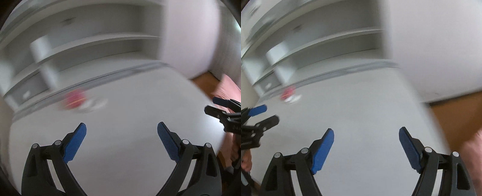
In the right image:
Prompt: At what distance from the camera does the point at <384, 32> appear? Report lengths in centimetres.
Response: Roughly 30.9 centimetres.

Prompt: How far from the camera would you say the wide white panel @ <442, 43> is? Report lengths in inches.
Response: The depth is 18.4 inches.

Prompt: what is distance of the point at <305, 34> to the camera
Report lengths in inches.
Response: Depth: 15.2 inches.

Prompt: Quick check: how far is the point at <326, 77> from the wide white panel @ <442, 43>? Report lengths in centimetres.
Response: Estimated: 74.1 centimetres.

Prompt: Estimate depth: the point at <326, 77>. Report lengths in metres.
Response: The depth is 0.355 metres.

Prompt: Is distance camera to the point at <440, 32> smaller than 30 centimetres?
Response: No.

